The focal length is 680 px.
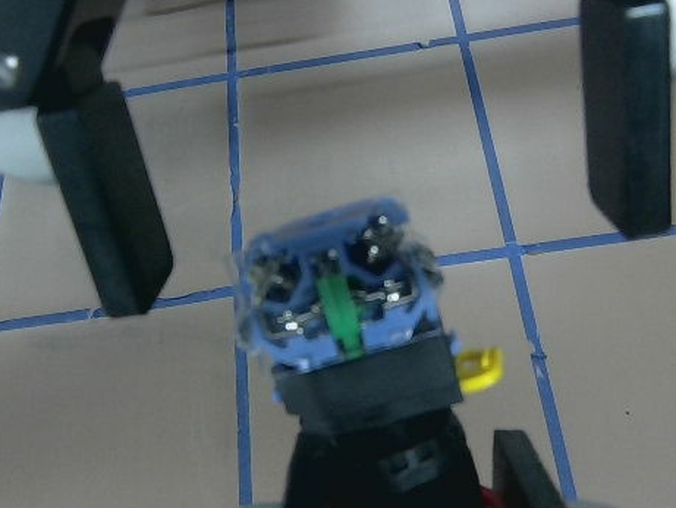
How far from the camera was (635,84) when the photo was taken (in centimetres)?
9.7

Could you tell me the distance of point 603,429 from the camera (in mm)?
512

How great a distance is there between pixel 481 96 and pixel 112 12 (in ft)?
1.898

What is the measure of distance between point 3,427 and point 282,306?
1.804ft

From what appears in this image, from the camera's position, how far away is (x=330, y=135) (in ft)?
2.141

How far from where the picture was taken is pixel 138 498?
539 mm

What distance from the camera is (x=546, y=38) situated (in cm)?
66.6

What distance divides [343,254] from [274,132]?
0.565 metres

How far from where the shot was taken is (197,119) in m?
0.681

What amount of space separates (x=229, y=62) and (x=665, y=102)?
0.654 metres

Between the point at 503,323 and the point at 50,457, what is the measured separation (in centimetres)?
38.2

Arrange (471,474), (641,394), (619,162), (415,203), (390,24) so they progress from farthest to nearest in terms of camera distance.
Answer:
(390,24), (415,203), (641,394), (471,474), (619,162)

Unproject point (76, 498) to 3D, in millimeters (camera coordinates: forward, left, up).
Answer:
(545, 204, -191)

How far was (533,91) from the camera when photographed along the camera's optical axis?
643 mm

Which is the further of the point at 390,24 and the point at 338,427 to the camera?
the point at 390,24

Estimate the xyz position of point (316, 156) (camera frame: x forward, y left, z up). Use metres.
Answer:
(0.645, 0.021, 0.093)

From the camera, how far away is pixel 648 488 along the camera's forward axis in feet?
1.613

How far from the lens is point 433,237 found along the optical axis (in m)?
0.594

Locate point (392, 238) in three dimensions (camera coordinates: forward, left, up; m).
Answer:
(0.117, -0.009, 0.003)

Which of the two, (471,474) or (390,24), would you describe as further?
(390,24)

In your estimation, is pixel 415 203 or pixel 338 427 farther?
pixel 415 203

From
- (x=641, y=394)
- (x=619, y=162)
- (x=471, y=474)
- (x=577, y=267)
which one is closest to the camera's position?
(x=619, y=162)
